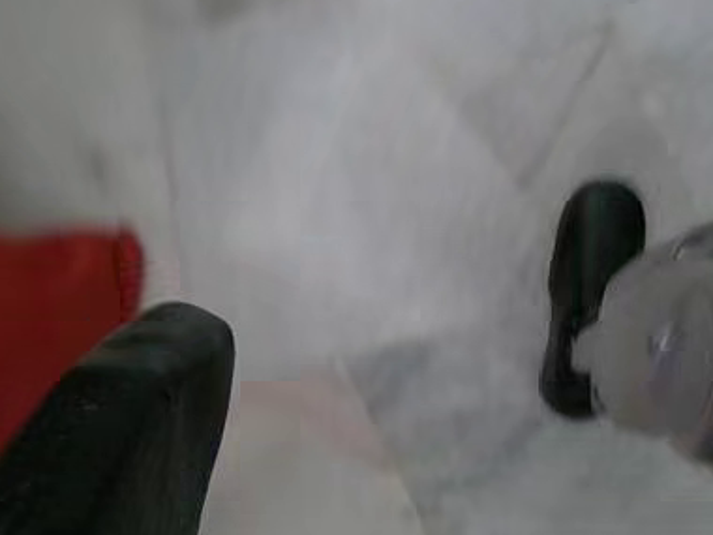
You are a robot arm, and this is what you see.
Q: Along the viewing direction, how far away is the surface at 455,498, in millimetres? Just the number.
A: 643
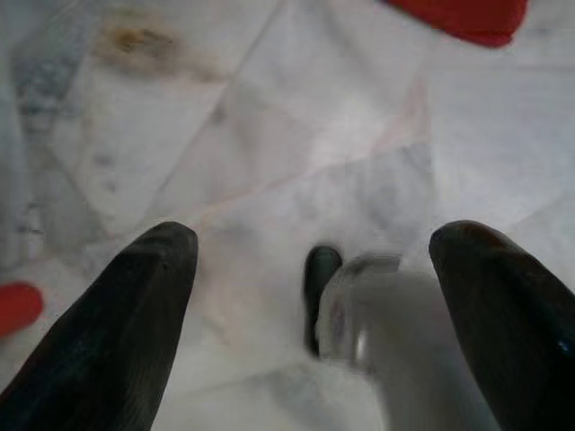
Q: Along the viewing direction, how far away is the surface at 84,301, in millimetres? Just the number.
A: 62
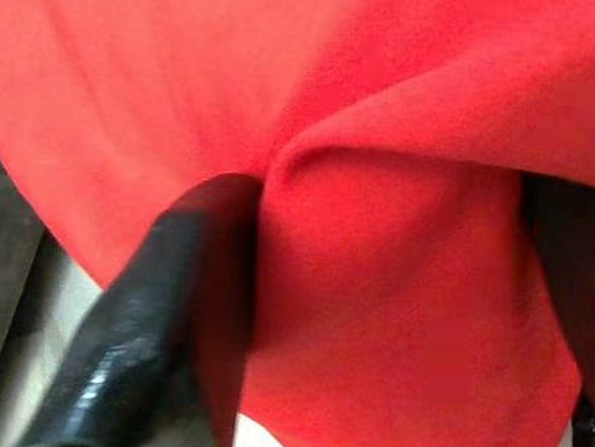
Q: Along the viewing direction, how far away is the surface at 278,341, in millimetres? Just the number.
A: 92
